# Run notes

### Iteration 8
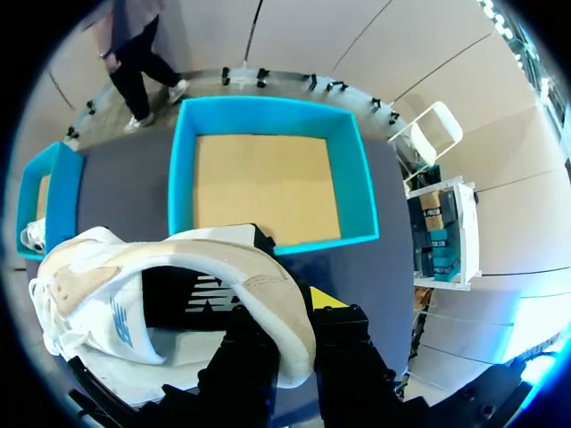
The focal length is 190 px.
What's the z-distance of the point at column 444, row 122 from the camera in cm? I'd say 117.8 centimetres.
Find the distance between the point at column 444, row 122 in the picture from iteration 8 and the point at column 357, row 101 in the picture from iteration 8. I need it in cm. Estimated: 98.0 centimetres.
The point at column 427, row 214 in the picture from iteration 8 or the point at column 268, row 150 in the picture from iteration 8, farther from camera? Probably the point at column 427, row 214 in the picture from iteration 8.

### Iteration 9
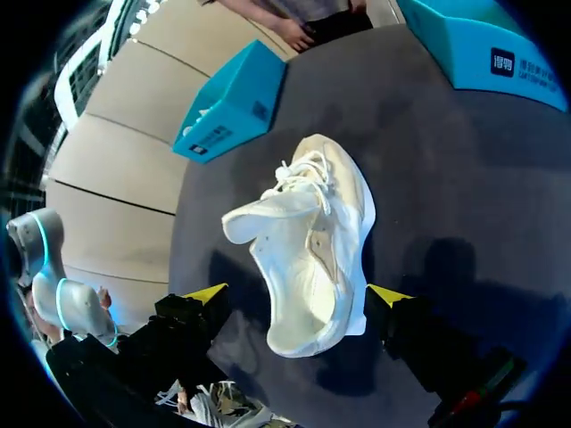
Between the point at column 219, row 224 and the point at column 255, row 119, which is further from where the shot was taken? I'd go with the point at column 219, row 224.
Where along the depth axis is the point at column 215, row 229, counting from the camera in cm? Roughly 46.5 centimetres.

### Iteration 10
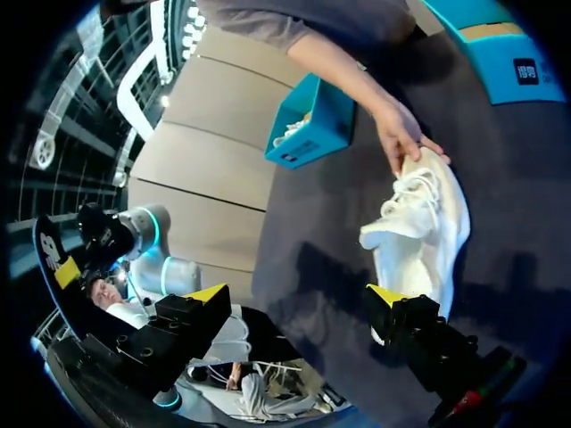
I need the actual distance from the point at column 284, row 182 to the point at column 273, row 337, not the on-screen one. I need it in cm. Best guess: 91.4 centimetres.
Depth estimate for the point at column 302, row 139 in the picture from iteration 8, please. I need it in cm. It's 48.1 centimetres away.
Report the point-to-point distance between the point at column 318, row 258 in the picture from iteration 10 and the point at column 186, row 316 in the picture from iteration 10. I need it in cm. They're about 47.2 centimetres apart.

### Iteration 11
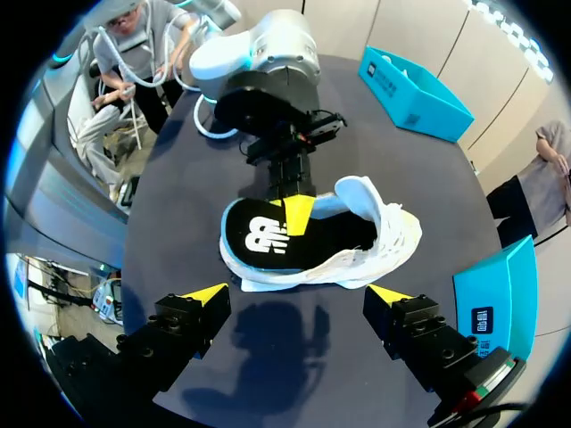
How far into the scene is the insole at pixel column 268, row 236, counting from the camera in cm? It's about 16.8 centimetres away.
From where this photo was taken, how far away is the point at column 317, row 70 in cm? The point at column 317, row 70 sits about 18.6 centimetres away.
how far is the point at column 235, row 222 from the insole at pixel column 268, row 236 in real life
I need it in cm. It's about 3.2 centimetres.
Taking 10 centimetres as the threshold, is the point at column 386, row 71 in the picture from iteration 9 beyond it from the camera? yes

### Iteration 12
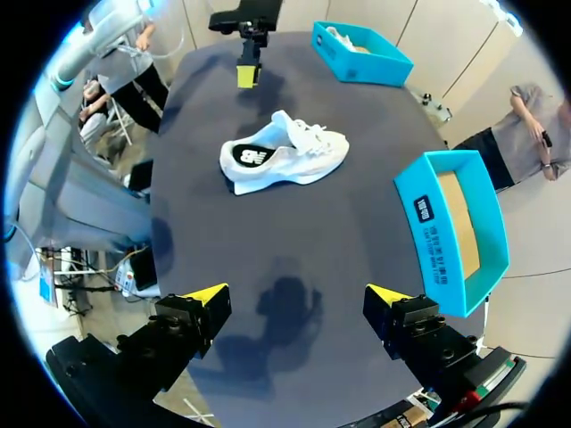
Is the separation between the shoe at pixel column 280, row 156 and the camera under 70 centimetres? yes
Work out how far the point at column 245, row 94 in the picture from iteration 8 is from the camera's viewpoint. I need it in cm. 128.9 centimetres from the camera.

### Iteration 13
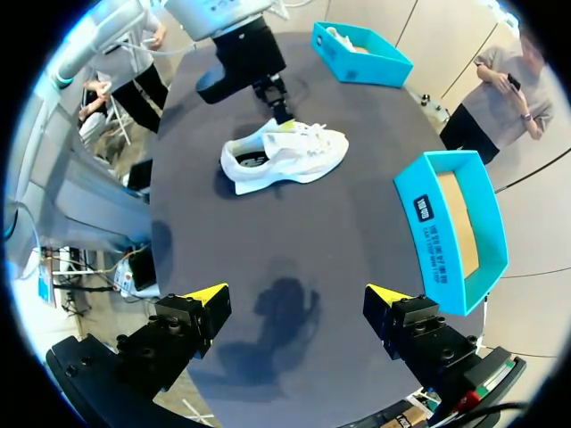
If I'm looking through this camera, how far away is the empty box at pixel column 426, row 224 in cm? Approximately 35.8 centimetres.
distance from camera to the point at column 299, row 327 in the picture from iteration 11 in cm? Its depth is about 23.1 centimetres.
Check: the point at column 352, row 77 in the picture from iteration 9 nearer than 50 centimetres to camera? yes
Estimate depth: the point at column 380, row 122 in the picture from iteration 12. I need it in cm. About 49.1 centimetres from the camera.
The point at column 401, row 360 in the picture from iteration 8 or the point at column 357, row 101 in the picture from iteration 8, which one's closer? I'd say the point at column 401, row 360 in the picture from iteration 8.
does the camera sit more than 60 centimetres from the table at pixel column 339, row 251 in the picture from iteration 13 no
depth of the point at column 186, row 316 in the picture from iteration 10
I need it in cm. It's roughly 6.3 centimetres from the lens.
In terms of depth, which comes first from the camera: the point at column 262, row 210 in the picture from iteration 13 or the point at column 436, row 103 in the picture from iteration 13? The point at column 262, row 210 in the picture from iteration 13 is in front.
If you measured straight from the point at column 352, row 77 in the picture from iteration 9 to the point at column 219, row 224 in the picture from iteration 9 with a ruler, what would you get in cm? About 47.1 centimetres, straight-line.
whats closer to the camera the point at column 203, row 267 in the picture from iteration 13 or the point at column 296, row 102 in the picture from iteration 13 The point at column 203, row 267 in the picture from iteration 13 is closer to the camera.
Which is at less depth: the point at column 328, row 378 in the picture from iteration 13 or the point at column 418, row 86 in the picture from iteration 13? The point at column 328, row 378 in the picture from iteration 13, I think.
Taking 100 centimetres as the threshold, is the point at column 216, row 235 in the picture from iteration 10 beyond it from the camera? yes
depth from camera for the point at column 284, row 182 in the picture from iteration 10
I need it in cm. Its depth is about 86.6 centimetres.
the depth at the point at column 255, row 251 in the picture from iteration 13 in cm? Somewhere near 38.4 centimetres.
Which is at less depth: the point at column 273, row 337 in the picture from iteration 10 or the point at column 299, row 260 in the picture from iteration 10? the point at column 299, row 260 in the picture from iteration 10
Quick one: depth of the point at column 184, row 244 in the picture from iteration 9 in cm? Around 60.0 centimetres.
